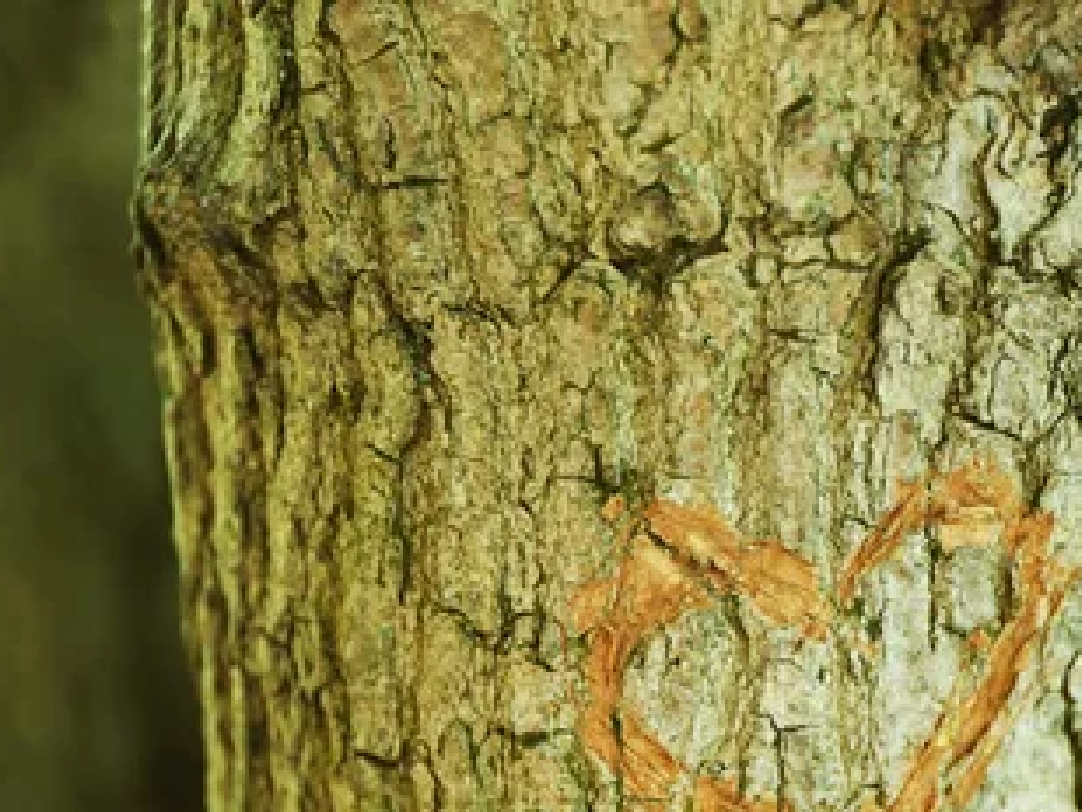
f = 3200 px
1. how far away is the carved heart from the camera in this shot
approximately 0.551 metres
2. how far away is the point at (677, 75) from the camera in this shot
approximately 0.533 metres
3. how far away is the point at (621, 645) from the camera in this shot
approximately 0.555 metres
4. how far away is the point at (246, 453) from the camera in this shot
approximately 0.577 metres
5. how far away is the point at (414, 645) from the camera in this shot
approximately 0.566 metres
